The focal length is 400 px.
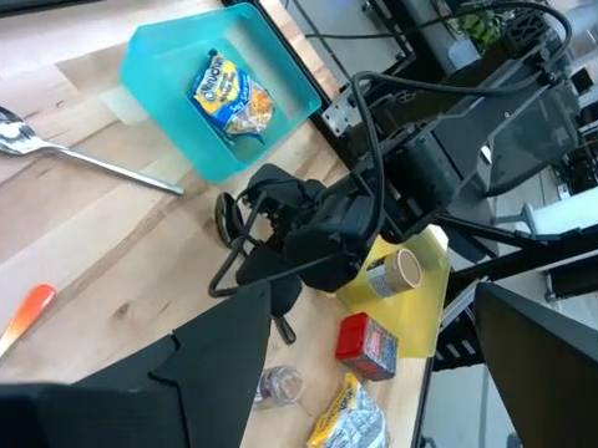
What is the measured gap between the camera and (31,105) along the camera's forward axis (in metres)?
0.403

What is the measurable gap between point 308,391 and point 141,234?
0.270m

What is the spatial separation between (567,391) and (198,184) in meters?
0.475

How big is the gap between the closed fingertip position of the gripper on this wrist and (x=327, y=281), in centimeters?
22.6

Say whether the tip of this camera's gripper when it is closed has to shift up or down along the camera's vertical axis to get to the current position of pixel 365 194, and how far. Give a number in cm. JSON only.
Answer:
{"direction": "up", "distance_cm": 4.5}

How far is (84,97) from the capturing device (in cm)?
44.3

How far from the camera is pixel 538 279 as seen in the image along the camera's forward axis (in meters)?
4.295

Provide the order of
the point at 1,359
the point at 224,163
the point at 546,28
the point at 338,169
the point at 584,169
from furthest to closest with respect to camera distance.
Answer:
the point at 584,169
the point at 338,169
the point at 224,163
the point at 546,28
the point at 1,359

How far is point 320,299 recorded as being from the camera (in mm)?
575

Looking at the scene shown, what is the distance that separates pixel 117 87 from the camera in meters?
0.476

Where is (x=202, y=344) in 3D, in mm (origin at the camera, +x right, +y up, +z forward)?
(-17, -21, 72)

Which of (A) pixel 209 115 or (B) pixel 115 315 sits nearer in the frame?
(B) pixel 115 315

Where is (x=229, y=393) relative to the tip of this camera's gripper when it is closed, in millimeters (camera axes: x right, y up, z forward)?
(-34, -12, -30)

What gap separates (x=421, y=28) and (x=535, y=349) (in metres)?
1.091

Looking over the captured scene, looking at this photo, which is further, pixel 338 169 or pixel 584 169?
pixel 584 169

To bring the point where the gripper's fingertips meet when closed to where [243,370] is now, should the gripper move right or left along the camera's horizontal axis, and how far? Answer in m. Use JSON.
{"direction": "left", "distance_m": 0.033}

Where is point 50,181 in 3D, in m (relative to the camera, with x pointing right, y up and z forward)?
(-0.224, 0.039, 0.389)

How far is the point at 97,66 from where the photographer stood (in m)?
0.469

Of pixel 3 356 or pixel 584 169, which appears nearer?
pixel 3 356

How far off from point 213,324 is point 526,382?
6.5 cm

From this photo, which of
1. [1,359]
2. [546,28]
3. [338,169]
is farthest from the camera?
[338,169]

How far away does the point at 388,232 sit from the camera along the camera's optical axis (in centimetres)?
35.4

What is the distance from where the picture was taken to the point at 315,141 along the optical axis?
721 millimetres

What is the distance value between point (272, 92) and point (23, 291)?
0.463 metres

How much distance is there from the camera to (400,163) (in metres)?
0.329

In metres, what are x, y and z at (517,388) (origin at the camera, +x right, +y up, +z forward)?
(0.047, -0.036, 0.082)

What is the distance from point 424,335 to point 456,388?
2.051 m
